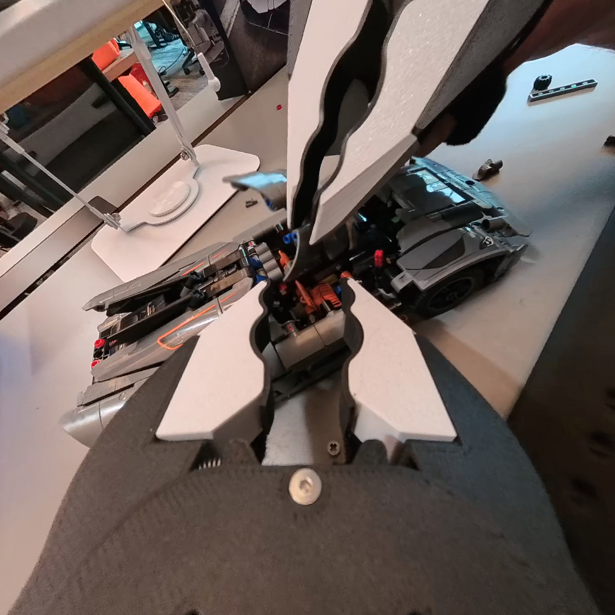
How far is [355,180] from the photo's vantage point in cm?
11.1

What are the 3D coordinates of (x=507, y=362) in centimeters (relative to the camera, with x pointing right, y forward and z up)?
(11.6, 15.0, -3.2)

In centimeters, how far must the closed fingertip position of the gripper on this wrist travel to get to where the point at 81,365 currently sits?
25.4

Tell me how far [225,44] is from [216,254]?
1.489ft

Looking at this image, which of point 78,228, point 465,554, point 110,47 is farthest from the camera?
point 110,47

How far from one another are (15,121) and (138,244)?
3.421 feet

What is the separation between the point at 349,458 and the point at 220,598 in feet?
0.419

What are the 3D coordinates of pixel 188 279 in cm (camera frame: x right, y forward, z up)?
(-7.1, 15.3, 1.7)

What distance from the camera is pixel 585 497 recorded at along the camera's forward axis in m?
0.103

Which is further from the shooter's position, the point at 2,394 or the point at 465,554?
the point at 2,394

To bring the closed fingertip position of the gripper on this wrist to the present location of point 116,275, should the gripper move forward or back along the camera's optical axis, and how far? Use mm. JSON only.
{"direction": "forward", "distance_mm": 158}

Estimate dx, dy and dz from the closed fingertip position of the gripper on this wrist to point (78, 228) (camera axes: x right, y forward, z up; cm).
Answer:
(-35.8, 25.2, 10.9)

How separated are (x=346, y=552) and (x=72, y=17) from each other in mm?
341

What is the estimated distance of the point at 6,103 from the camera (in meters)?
0.191

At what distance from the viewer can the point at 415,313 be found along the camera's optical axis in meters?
0.170

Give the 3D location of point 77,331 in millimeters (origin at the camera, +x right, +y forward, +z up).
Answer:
(-251, 281, -26)

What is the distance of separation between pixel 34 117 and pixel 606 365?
1.448 meters

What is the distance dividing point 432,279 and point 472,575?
116 millimetres

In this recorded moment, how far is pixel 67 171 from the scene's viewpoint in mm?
954

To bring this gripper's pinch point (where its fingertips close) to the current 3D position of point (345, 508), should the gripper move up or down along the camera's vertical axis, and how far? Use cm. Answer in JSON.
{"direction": "down", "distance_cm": 5.2}

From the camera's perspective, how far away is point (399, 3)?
0.104m

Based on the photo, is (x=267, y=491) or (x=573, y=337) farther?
(x=573, y=337)

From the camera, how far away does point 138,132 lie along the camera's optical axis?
3.530ft

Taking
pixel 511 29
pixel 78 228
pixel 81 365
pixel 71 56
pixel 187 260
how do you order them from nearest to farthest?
pixel 511 29 → pixel 187 260 → pixel 71 56 → pixel 81 365 → pixel 78 228

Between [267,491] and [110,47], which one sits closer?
[267,491]

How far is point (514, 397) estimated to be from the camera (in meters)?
0.141

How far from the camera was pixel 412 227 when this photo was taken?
150 mm
